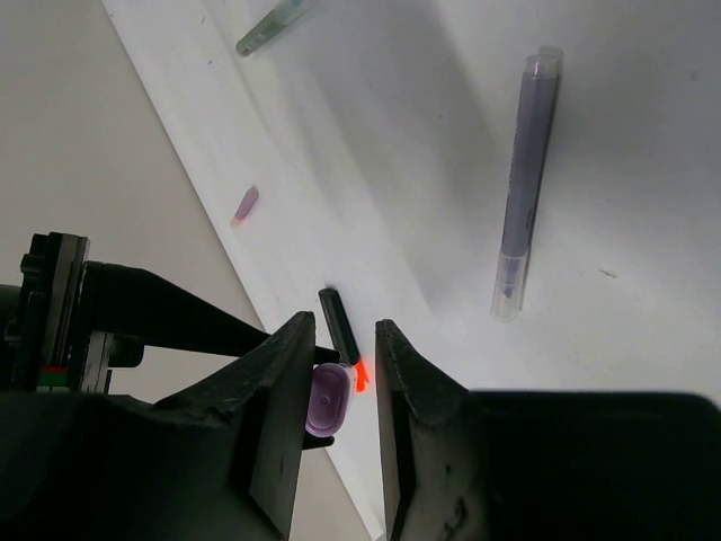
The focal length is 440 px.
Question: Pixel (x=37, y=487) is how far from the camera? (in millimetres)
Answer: 30 mm or so.

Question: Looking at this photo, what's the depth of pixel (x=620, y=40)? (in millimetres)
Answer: 132 mm, roughly.

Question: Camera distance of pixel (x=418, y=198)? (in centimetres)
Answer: Its depth is about 24.4 cm.

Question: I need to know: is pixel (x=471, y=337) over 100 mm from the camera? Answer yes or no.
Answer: Yes

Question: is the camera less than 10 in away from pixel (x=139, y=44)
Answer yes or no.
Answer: No

